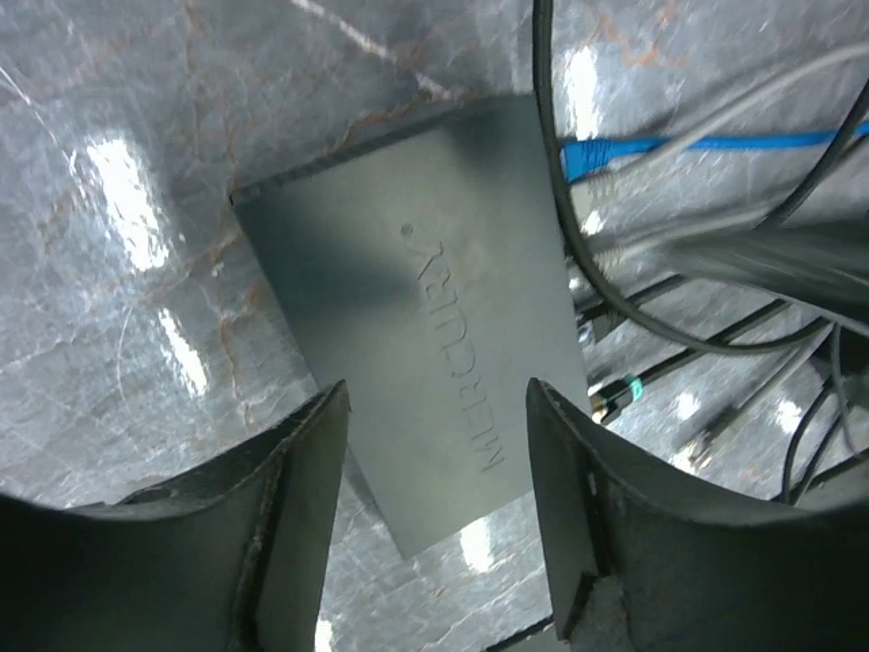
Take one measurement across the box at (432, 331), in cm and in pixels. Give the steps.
Actual span ~ 9.8 cm
Edge pixels: (314, 377), (568, 279)
Span in pixels = sqrt((568 - 314)**2 + (377 - 279)**2) = 272 px
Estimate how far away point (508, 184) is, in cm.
17.6
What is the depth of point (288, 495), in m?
0.091
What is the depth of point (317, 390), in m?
0.206
